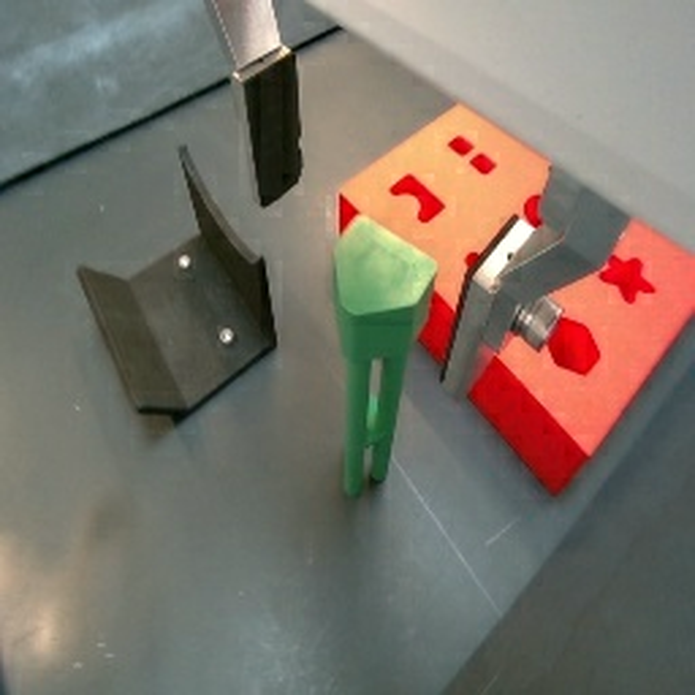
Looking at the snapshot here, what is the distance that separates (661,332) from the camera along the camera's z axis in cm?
27.8

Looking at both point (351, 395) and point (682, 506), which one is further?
point (682, 506)

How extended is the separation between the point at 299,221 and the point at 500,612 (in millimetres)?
288

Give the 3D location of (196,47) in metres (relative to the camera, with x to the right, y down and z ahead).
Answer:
(-0.165, -0.260, 0.485)

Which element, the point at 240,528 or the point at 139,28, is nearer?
the point at 240,528

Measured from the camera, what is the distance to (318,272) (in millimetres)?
369

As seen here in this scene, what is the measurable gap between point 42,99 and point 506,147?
1.497 ft

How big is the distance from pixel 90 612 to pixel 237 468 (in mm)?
105

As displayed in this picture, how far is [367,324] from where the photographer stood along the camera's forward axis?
0.16 metres

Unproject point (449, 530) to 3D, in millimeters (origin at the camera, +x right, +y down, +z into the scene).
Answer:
(70, 89, 271)

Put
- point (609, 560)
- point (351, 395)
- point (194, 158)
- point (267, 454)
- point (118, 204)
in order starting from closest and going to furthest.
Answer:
point (351, 395) < point (609, 560) < point (267, 454) < point (118, 204) < point (194, 158)

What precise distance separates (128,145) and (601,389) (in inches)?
18.51

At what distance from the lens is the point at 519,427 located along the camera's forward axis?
0.919 feet

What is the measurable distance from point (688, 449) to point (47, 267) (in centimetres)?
50.3

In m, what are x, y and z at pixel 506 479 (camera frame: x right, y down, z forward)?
(0.113, 0.067, 0.286)

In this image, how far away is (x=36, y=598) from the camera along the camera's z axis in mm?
254

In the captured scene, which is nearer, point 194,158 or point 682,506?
point 682,506

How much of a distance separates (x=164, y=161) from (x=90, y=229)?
0.09 metres

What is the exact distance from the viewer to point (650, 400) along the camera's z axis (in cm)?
31.0

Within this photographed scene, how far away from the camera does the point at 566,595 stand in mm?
232

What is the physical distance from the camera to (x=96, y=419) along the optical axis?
30.8cm

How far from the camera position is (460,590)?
25.6 centimetres

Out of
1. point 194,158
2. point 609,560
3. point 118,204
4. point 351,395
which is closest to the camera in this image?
point 351,395
